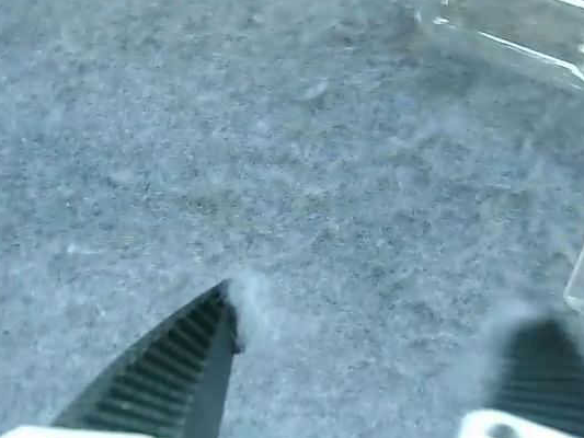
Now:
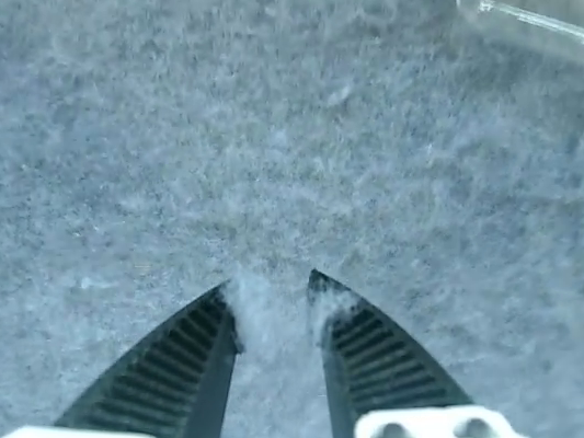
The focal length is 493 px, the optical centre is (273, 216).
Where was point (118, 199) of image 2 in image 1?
[110, 173]
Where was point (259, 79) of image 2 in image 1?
[245, 74]
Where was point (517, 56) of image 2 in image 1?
[470, 67]
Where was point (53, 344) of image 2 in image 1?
[33, 309]
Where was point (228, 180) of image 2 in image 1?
[213, 160]
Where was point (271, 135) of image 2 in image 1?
[253, 122]
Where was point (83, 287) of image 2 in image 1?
[68, 253]
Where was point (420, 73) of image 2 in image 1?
[386, 77]
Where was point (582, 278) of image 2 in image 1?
[531, 263]
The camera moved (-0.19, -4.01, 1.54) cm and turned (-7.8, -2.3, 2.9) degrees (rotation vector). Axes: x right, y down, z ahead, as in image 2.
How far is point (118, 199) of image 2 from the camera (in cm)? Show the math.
Match in image 1: (110, 173)
Lens distortion: small
Corrected for the turn = (110, 173) rotated by (7.8, 2.3, -2.9) degrees = (125, 113)
Parallax in y = 113 − 199 = -86 px
Pixels from centre = 113 − 216 = -103 px
Depth = (focal length × move down − pixels from centre × move ahead) / parallax = (493 × (-4.01) − (-103) × 1.54) / (-86) = (-1976.93 − (-158.62)) / (-86) = -1818.31 / (-86) = 21.1 cm
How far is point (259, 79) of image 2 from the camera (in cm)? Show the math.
Match in image 1: (245, 74)
Lens distortion: small
Corrected for the turn = (245, 74) rotated by (7.8, 2.3, -2.9) degrees = (255, -1)
Parallax in y = -1 − 79 = -80 px
Pixels from centre = -1 − 216 = -217 px
Depth = (focal length × move down − pixels from centre × move ahead) / parallax = (493 × (-4.01) − (-217) × 1.54) / (-80) = (-1976.93 − (-334.18)) / (-80) = -1642.75 / (-80) = 20.5 cm
